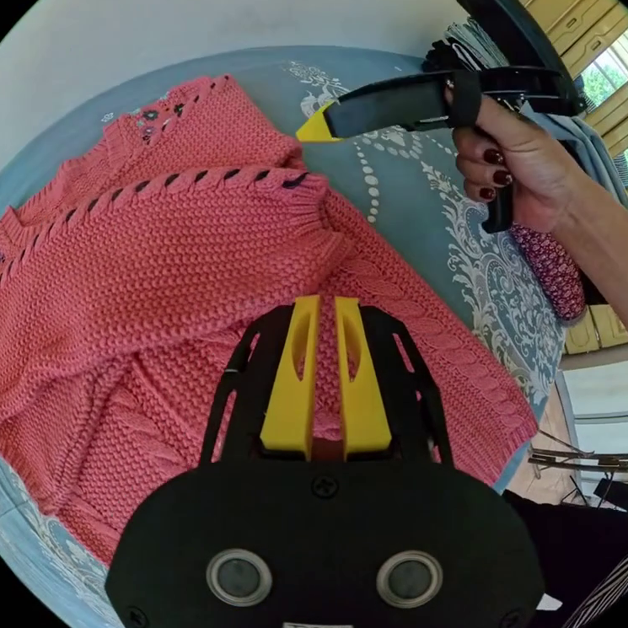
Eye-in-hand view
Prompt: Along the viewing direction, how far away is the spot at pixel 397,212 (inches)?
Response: 11.1 in

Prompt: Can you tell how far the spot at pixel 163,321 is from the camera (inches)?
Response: 5.9 in

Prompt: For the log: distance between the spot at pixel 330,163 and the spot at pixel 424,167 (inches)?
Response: 7.2 in

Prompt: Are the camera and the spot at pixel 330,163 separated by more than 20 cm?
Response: yes

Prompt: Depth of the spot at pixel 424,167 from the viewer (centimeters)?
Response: 32.8 cm

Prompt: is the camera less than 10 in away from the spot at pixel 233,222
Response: yes

